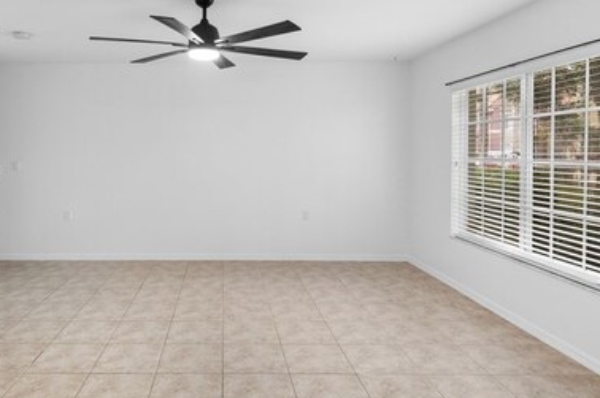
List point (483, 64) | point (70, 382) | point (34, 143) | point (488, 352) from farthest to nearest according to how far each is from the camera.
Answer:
point (34, 143)
point (483, 64)
point (488, 352)
point (70, 382)

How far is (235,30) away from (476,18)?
2.21m

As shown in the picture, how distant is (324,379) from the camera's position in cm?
301

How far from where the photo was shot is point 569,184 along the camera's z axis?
3578 millimetres

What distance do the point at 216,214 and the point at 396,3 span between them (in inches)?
141

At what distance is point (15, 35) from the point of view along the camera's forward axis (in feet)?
13.6

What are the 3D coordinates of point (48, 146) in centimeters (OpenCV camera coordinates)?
(-344, -72, 565)

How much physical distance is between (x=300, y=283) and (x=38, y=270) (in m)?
3.26

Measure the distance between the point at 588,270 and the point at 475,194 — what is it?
1.54 meters

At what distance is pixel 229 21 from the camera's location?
390cm

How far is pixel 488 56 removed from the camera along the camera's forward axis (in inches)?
173

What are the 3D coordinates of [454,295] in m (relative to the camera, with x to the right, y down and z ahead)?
(1.56, 0.98, 4.92)

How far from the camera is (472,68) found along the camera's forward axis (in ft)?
15.3

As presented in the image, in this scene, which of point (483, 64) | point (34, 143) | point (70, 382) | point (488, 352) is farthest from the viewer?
point (34, 143)

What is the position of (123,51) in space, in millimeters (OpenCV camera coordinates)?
(-2127, -1771, 4992)

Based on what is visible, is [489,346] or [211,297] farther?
[211,297]

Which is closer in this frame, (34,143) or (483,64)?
(483,64)

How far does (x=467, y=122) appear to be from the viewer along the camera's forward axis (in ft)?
16.5

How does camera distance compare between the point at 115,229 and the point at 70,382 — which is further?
the point at 115,229

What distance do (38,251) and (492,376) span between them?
5.49m

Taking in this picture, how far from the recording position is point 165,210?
19.5ft

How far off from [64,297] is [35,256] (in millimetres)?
1843

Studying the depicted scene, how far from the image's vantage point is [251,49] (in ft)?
11.1
